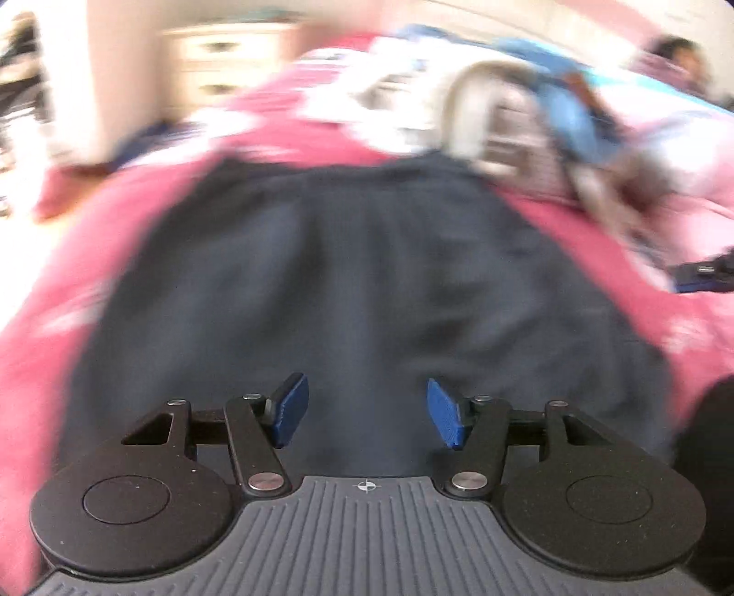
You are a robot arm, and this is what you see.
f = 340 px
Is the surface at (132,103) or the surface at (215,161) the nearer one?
surface at (215,161)
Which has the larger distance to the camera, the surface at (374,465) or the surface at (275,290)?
surface at (275,290)
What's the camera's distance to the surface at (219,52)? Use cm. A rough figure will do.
93
